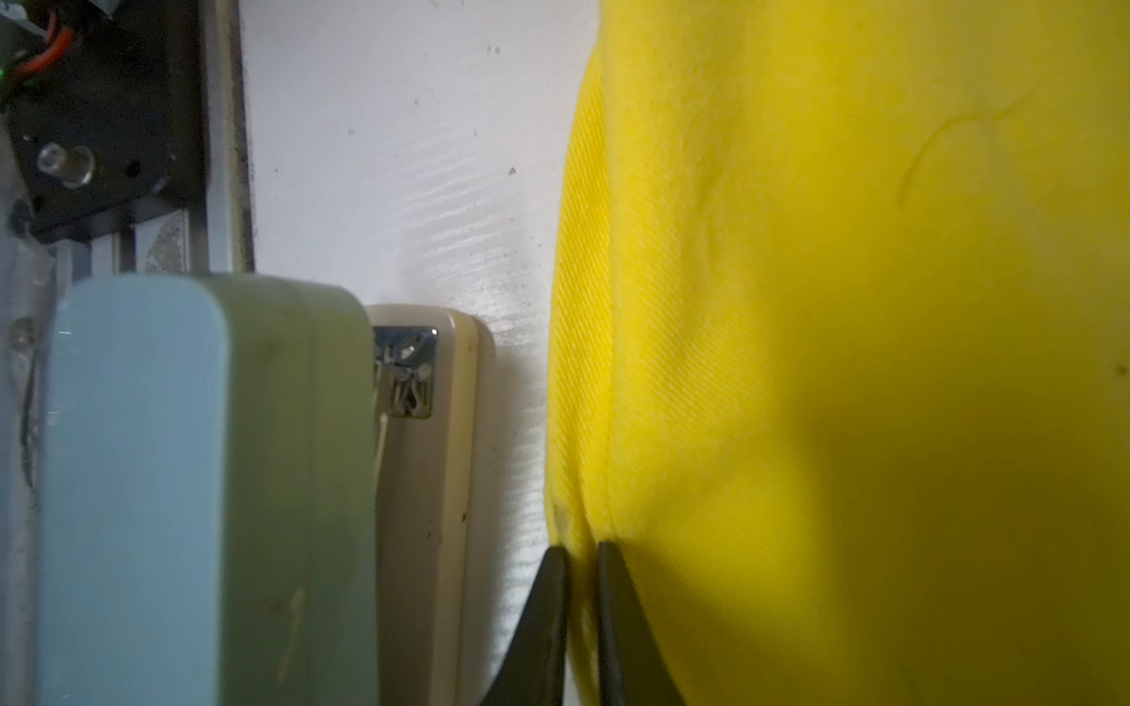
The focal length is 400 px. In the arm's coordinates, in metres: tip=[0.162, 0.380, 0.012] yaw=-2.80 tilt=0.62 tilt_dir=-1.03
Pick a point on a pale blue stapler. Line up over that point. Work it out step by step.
Pale blue stapler: pixel (183, 489)
Going straight down, the gripper lands at: (573, 569)
Error right in the image ≈ -0.044 m
Error up in the image ≈ 0.026 m
Image right, in the arm's axes = (cos(yaw), sin(yaw)) = (cos(-2.80), sin(-2.80)) = (-0.942, -0.335)
Image up, in the arm's axes = (-sin(yaw), cos(yaw)) = (0.335, -0.942)
Move = error right × image right + error up × image up = -0.044 × (-0.942, -0.335) + 0.026 × (0.335, -0.942) = (0.050, -0.010) m
Target = tip + move = (0.162, 0.380) + (0.050, -0.010) = (0.212, 0.370) m
Length of the move = √(0.050² + (-0.010)²) = 0.051 m
Already lined up (within 0.02 m)? 0.051 ≥ 0.02, so no
